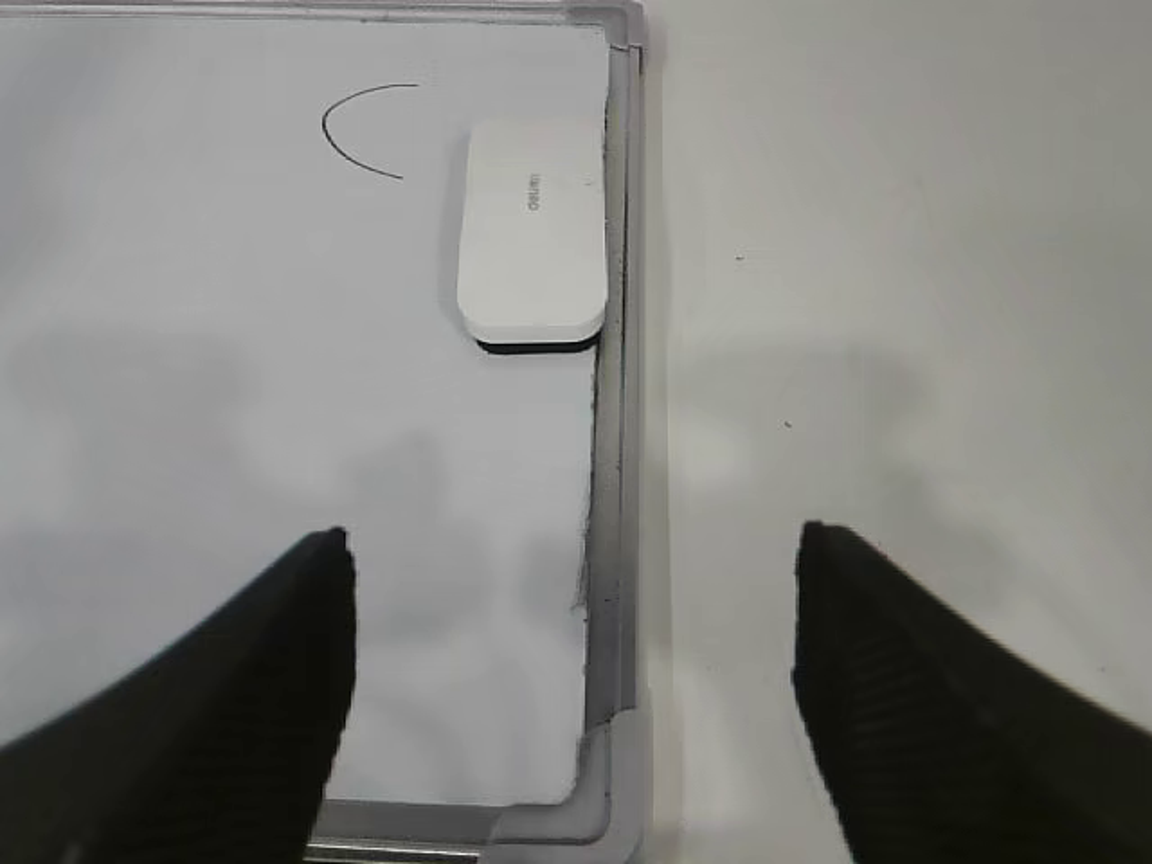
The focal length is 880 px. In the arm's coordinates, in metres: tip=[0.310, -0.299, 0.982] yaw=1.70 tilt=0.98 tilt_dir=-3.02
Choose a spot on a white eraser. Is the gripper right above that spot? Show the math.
White eraser: at (533, 260)
Spot straight below the gripper: (558, 788)
Gap right in the picture ≈ -0.010 m
Gap up in the picture ≈ 0.213 m
Picture right, in the arm's axes = (cos(yaw), sin(yaw)) = (cos(1.70), sin(1.70)) = (-0.129, 0.992)
Picture up, in the arm's axes = (-sin(yaw), cos(yaw)) = (-0.992, -0.129)
Move = gap right * picture right + gap up * picture up = -0.010 * (-0.129, 0.992) + 0.213 * (-0.992, -0.129) = (-0.210, -0.037) m
Target = tip + move = (0.310, -0.299) + (-0.210, -0.037) = (0.100, -0.336) m
Length of the move = sqrt((-0.210)^2 + (-0.037)^2) = 0.213 m
Lined up (within 0.02 m)? 0.213 >= 0.02, so no
